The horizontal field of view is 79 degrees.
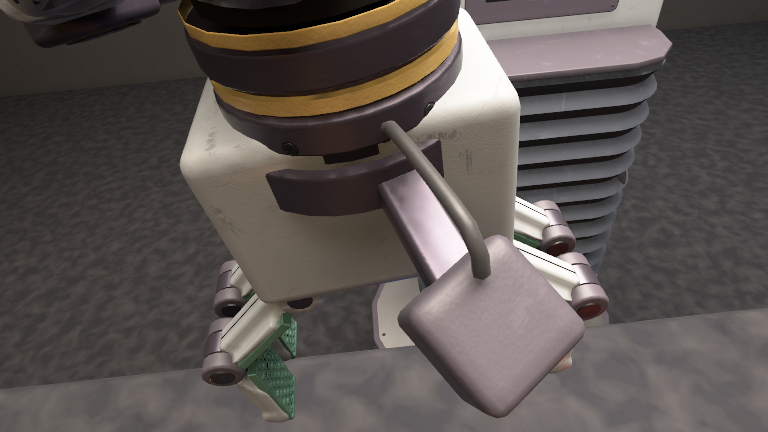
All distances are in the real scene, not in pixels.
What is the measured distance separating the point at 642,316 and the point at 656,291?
12.9 cm

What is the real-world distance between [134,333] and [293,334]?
1556 millimetres

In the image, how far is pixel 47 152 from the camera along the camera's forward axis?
2.573 meters

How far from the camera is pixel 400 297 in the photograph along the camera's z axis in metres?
1.238

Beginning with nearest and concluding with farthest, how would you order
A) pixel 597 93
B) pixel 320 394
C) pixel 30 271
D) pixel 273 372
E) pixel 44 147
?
pixel 273 372 → pixel 320 394 → pixel 597 93 → pixel 30 271 → pixel 44 147

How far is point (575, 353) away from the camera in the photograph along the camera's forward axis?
48.2 centimetres

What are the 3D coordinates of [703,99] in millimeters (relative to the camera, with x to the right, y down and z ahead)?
(1710, -623, 2490)

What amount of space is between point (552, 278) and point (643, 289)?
5.220 ft

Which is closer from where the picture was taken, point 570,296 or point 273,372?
point 570,296

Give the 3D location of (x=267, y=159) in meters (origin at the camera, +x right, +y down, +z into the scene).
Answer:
(-0.026, -0.013, 0.106)

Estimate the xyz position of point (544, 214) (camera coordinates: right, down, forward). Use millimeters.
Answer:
(67, -1, 193)

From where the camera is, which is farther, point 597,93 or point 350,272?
point 597,93

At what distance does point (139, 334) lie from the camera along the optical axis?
1535 millimetres

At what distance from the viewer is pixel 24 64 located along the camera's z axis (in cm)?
314.2

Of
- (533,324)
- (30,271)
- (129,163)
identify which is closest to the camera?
(533,324)

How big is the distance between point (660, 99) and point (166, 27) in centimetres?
304.1

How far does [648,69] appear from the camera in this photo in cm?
57.5

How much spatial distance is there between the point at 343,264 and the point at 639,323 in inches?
19.02

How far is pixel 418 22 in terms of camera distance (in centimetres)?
9.0

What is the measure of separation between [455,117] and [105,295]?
6.266ft

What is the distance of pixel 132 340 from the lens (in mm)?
1518

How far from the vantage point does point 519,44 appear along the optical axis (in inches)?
24.79

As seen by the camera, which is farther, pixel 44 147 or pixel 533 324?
pixel 44 147
